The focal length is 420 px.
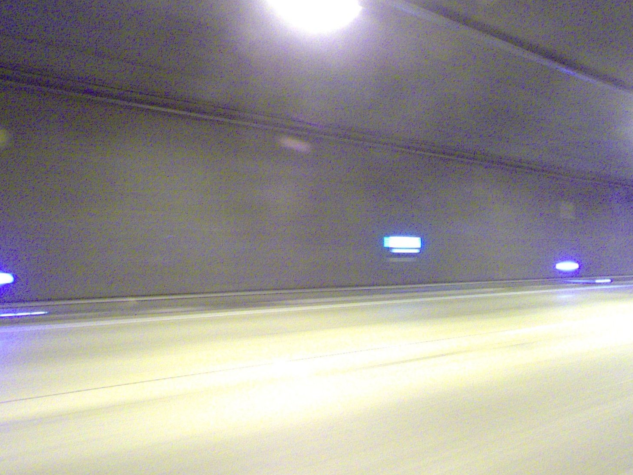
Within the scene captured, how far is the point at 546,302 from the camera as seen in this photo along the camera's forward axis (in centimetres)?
1079

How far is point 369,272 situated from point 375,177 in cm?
272

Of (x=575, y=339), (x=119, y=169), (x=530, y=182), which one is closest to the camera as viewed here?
(x=575, y=339)

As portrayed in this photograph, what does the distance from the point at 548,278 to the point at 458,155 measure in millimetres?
6007

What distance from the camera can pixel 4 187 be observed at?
7.91m

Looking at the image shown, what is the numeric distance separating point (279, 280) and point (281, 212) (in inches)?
68.1

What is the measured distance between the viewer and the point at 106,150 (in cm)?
887

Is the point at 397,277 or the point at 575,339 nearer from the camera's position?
the point at 575,339

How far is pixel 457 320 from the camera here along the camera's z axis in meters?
8.12

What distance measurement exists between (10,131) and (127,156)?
2.12 m

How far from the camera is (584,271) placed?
62.3ft

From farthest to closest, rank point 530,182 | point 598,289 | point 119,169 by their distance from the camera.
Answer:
point 530,182, point 598,289, point 119,169

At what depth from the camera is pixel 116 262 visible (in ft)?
29.3

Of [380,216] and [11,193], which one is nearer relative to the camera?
[11,193]

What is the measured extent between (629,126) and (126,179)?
14.3m

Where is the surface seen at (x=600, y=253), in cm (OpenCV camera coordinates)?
(1295, 72, 1982)

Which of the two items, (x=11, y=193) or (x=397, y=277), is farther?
(x=397, y=277)

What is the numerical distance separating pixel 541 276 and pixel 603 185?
6.47 metres

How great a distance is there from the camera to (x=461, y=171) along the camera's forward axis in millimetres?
14941

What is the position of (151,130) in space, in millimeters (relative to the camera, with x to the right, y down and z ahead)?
(-3729, -2312, 9452)

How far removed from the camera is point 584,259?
19.0 metres

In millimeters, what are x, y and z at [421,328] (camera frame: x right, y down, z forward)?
(1771, 1491, 7283)

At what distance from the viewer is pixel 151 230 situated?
9.31m
